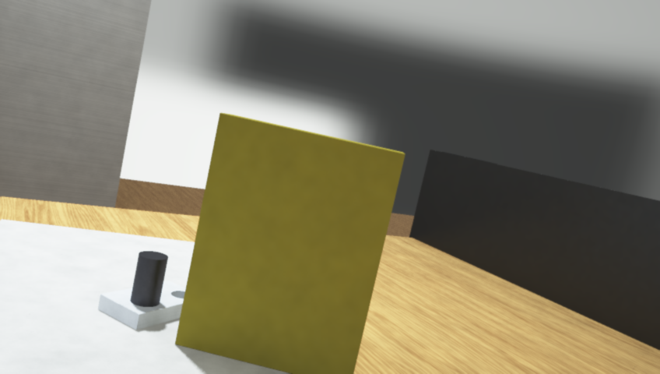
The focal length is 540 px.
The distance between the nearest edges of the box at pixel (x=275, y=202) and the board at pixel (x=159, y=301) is 29 millimetres.
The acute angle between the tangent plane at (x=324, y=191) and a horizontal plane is 90°.
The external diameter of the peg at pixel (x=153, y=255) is 31 millimetres.
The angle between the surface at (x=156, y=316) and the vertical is 0°.
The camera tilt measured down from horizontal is 6°.
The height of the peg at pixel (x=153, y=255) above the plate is 53 millimetres.
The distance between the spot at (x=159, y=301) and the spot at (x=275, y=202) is 188 millimetres.
